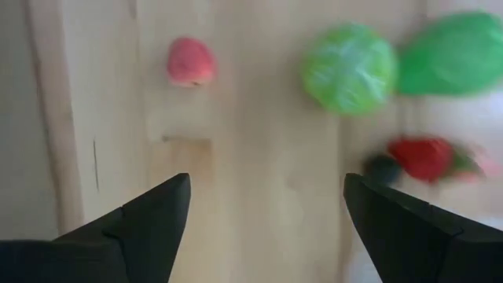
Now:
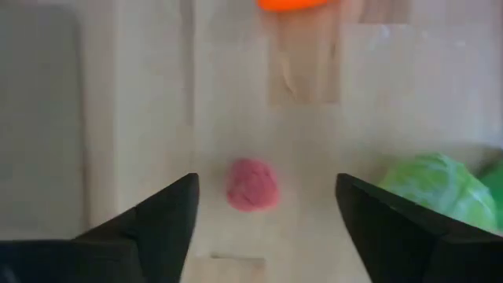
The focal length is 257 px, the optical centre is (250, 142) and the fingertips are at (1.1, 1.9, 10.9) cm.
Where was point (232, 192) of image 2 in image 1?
[171, 65]
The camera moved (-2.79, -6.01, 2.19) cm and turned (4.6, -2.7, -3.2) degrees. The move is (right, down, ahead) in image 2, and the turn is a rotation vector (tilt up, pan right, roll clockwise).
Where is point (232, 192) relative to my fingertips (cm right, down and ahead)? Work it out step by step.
Same point in image 1: (171, 65)
Lens distortion: small
Corrected for the turn = (171, 65) rotated by (-4.6, 2.7, 3.2) degrees = (189, 84)
Shift in y = 84 - 192 = -108 px
Pixels from centre = 84 - 142 = -58 px
Depth = (focal length * move down - pixels from centre * move ahead) / shift = (257 * (-6.01) - (-58) * 2.19) / (-108) = (-1544.57 - (-127.02)) / (-108) = -1417.55 / (-108) = 13.1 cm
Right of the camera = (x - centre x) * depth / focal length = (232 - 250) * 13.1 / 257 = -0.9 cm
Down from the camera = (y - centre y) * depth / focal length = (192 - 142) * 13.1 / 257 = 2.5 cm
Offset = (right, down, depth) - fingertips = (-0.9, 2.5, 13.1) - (1.1, 1.9, 10.9) = (-2.0, 0.6, 2.2) cm
Would the fingertips close on that exact spot? no
